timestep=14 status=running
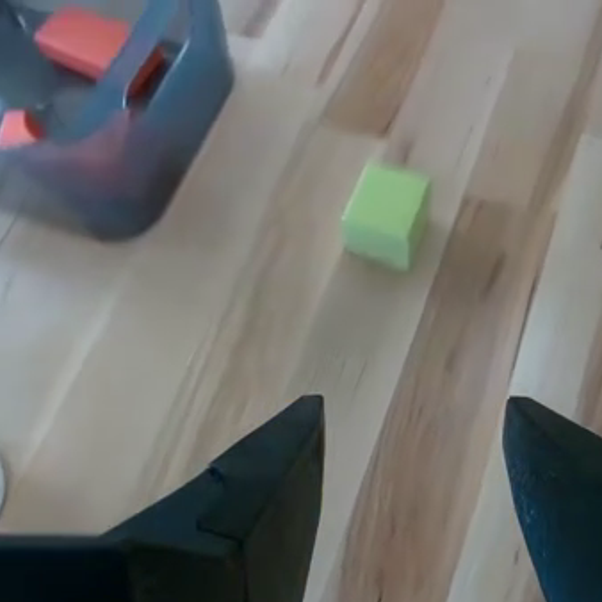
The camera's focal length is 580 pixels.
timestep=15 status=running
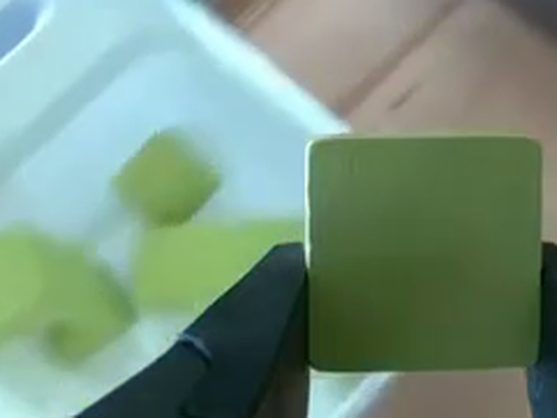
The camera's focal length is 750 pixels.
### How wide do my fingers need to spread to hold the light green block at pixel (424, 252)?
3.0 centimeters

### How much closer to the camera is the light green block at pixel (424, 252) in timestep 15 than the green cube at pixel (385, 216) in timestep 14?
13.9 centimeters

